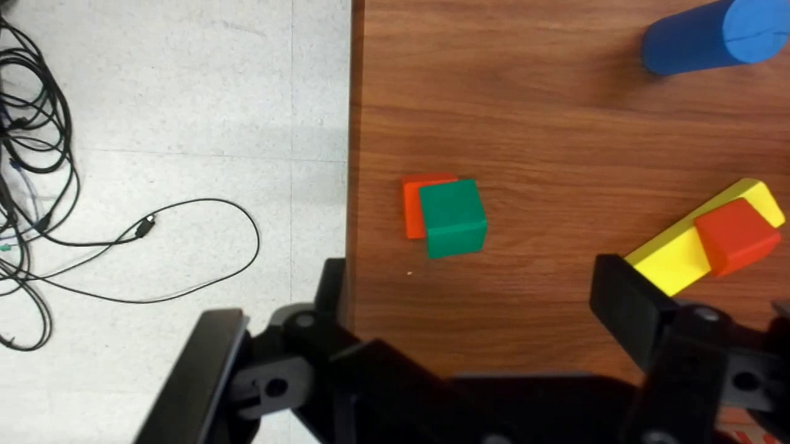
1. If a printed copy of the photo were rotated by 180 degrees twice, where would the blue block @ <728, 32> be, right or left?
Right.
2. Would a gripper entering from the right border of the photo reach the blue block @ <728, 32> sooner than one entering from the left border?
Yes.
3. If the camera pans left, will the orange block @ <739, 236> drift toward the middle of the frame?
No.
